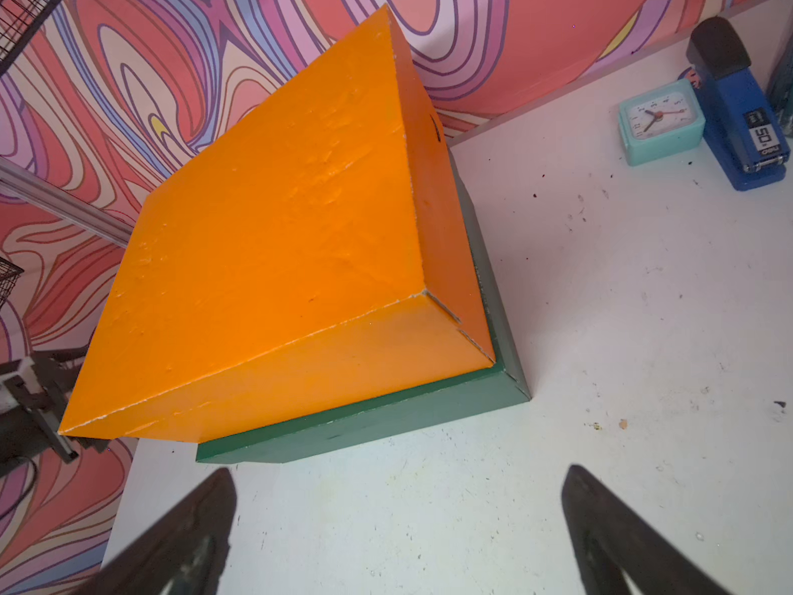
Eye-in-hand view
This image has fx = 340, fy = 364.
Query: If this image loads line by line from the top down, which of the dark green shoebox seen at (492, 388) or the teal clock seen at (660, 118) appears on screen first?
1) the dark green shoebox
2) the teal clock
Result: 2
Query: Which of the dark green shoebox seen at (492, 388) or the teal clock seen at (660, 118) would a right-to-left scan of the image pass over second?
1) the dark green shoebox
2) the teal clock
Result: 1
Query: Sweeping a vertical line from the image's left edge toward its right, would it reach the blue stapler seen at (744, 133) before the dark green shoebox seen at (492, 388)?
1) no
2) yes
Result: 1
